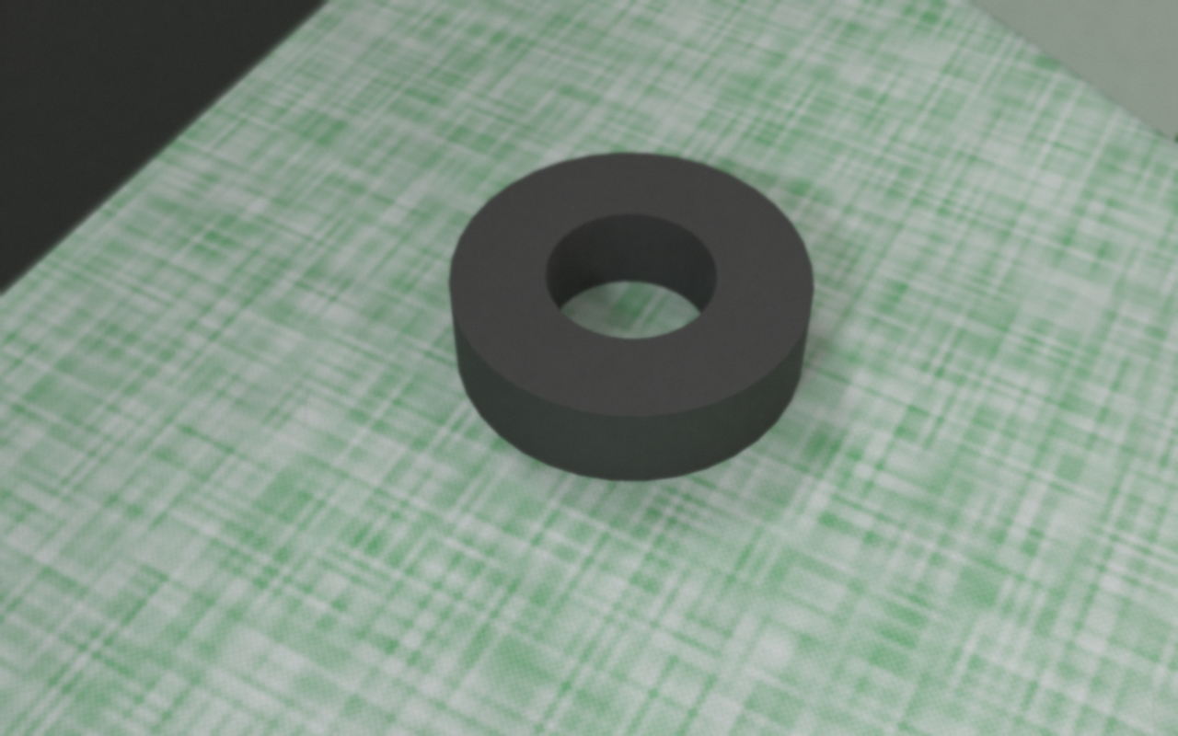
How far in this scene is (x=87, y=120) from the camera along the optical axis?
0.567 m

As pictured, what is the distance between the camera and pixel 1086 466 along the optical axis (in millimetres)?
278

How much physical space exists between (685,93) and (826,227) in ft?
0.170

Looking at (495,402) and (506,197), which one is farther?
(506,197)

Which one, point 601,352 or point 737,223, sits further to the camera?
point 737,223

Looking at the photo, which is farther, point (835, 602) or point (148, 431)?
point (148, 431)

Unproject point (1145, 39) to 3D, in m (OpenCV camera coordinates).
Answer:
(0.120, -0.071, 0.328)

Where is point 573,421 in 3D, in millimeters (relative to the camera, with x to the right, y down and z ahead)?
(-3, 9, 265)

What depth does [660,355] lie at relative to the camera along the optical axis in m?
0.271

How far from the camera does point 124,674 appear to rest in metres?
0.251

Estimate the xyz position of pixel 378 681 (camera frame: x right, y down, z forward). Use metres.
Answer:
(-0.034, 0.051, 0.250)

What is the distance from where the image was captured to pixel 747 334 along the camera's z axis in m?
0.274

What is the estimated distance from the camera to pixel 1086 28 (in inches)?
13.43

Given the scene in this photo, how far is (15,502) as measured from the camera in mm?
273

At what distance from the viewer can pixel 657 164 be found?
0.994ft

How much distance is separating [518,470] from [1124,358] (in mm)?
119

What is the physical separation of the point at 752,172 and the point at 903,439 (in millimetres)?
76

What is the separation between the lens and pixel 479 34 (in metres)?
0.361

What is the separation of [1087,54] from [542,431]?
16.3 cm

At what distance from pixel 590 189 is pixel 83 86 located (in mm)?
326

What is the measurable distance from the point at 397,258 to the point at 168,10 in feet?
1.042
